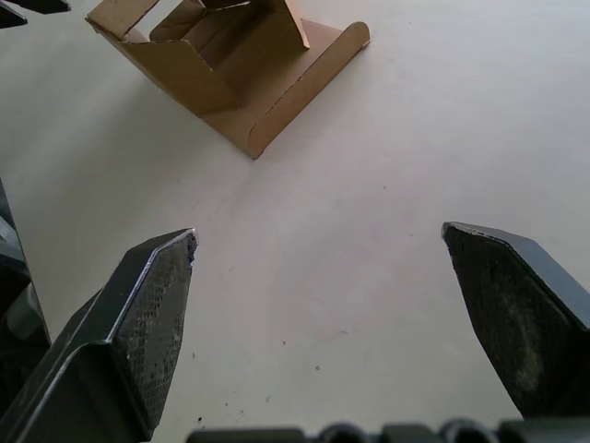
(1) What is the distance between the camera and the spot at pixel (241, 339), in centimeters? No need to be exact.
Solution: About 15 cm
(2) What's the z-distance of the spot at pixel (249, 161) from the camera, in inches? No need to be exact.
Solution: About 8 in
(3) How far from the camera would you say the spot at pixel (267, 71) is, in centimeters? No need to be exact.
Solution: About 23 cm
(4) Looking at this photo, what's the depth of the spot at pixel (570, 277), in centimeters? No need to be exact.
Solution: About 7 cm
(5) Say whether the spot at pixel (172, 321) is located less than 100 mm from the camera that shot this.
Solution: Yes
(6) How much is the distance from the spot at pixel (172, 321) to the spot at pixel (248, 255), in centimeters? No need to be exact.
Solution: About 9 cm
